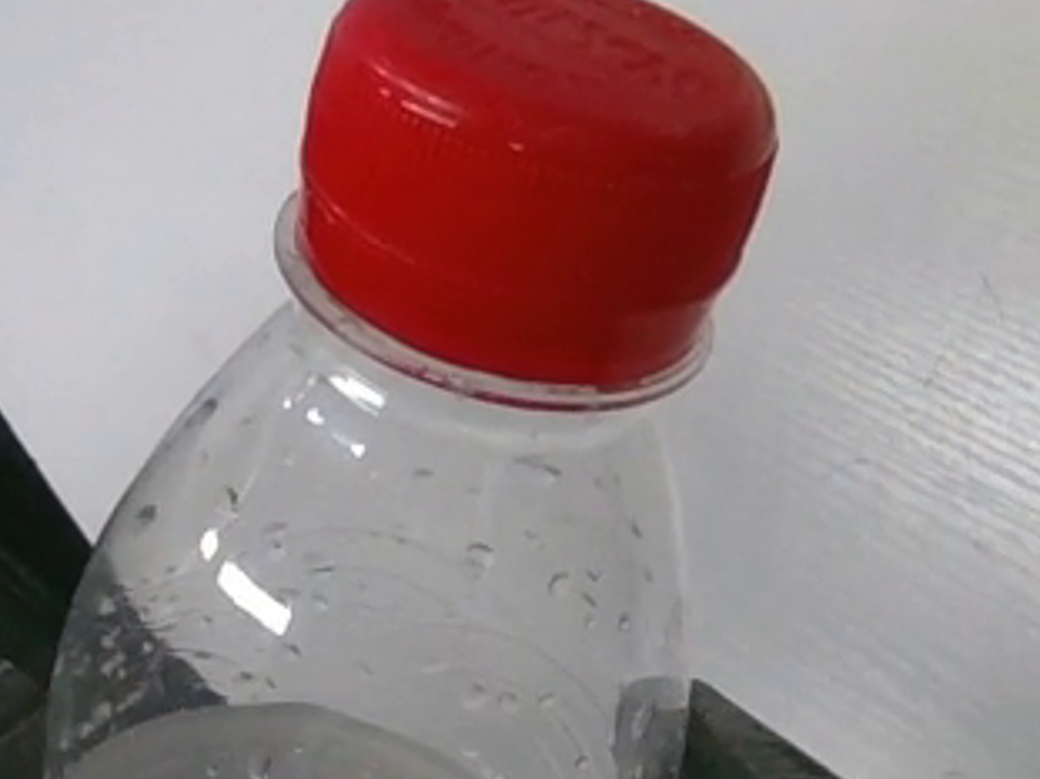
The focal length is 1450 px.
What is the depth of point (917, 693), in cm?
35.3
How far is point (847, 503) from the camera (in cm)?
37.1
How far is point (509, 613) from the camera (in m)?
0.111
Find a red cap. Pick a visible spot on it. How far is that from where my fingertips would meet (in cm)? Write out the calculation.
Where the fingertips would meet: pixel (339, 683), depth ≈ 14.9 cm
Red cap: pixel (530, 162), depth ≈ 9.3 cm
Ahead = object depth − fingertip depth = 9.3 − 14.9 = -5.6 cm
Right of the fingertips ≈ 1.3 cm
Down from the fingertips ≈ -4.0 cm
Distance = √(ahead² + right² + down²) = √((-5.6)² + 1.3² + (-4.0)²) = 7.0 cm
